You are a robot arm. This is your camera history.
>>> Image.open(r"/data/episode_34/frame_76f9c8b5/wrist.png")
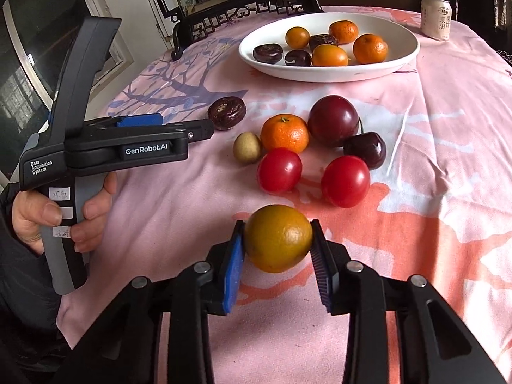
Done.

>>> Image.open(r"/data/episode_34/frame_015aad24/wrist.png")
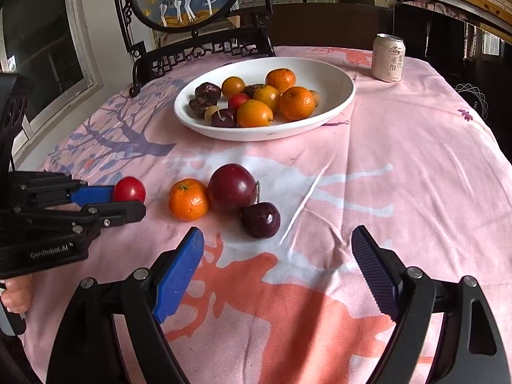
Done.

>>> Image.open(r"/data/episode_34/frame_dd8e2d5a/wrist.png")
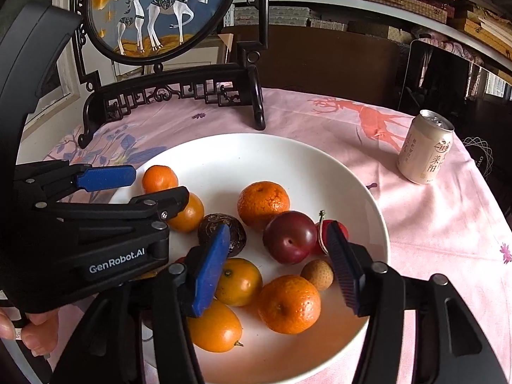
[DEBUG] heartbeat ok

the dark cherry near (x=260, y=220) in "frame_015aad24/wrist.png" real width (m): 0.028
